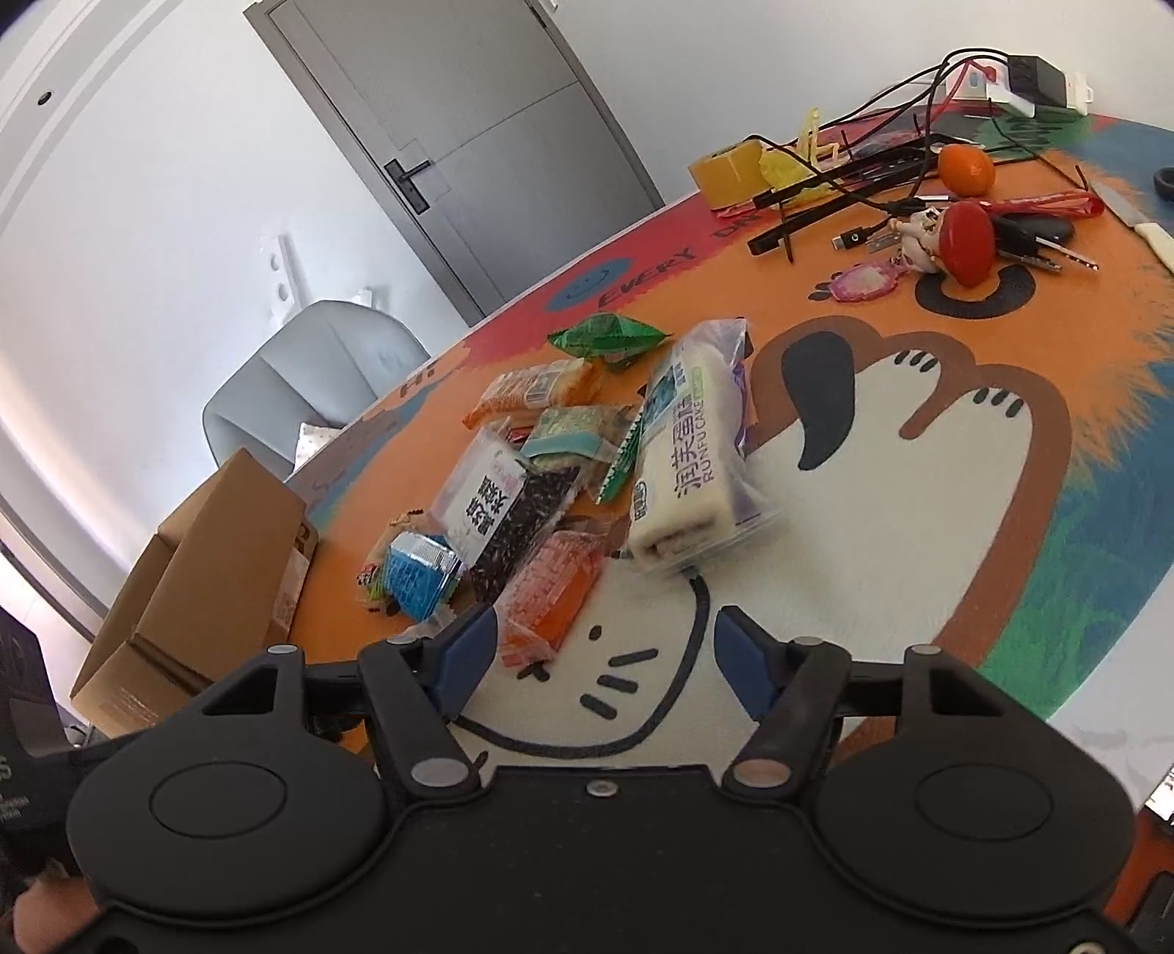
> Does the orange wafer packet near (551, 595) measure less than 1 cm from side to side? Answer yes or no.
No.
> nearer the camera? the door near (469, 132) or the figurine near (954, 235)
figurine
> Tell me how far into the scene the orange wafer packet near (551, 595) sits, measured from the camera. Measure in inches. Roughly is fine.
8
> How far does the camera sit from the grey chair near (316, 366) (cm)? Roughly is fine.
98
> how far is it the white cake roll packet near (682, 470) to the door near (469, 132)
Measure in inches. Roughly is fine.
77
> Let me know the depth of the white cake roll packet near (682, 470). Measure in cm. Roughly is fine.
18
